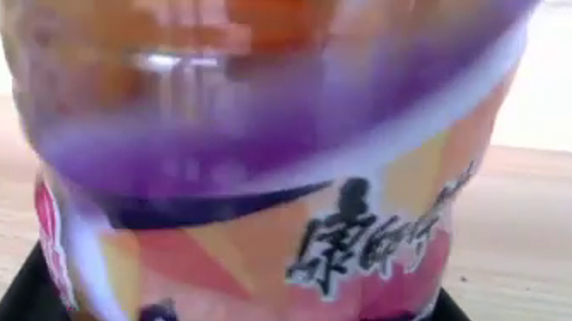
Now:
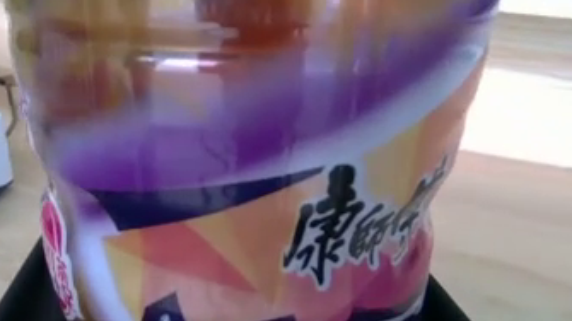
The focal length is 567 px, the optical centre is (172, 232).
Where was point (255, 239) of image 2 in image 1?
moved
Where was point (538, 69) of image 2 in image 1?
out of view
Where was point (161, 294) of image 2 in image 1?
moved
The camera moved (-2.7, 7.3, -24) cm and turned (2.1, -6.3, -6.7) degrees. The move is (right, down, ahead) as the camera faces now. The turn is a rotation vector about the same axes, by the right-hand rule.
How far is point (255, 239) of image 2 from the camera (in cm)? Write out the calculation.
In image 1: it moved, so can't triangulate
Depth by eye ≈ 6.6 cm
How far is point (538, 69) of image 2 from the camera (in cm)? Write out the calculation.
In image 1: out of view, so can't triangulate
Depth by eye ≈ 51.8 cm
